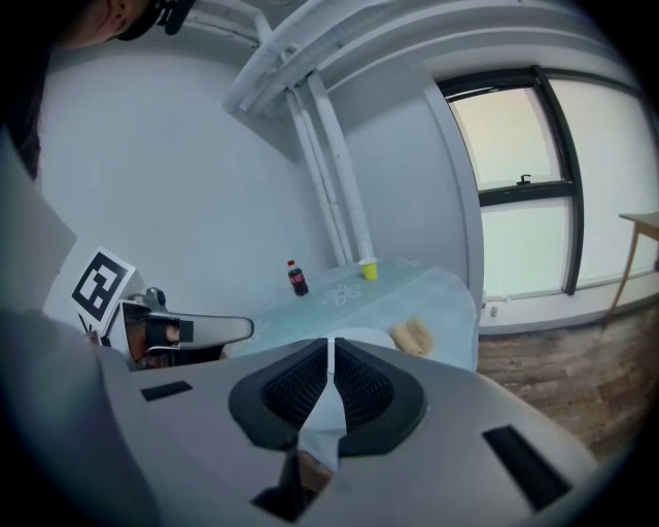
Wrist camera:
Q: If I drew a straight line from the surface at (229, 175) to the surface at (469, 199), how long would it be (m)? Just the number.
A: 1.323
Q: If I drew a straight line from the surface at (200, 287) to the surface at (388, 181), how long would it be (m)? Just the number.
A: 1.151
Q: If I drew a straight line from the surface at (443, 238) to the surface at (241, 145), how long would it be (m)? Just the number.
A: 1.367
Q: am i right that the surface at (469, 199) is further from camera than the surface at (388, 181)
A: No
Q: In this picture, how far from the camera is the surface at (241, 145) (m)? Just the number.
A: 0.781
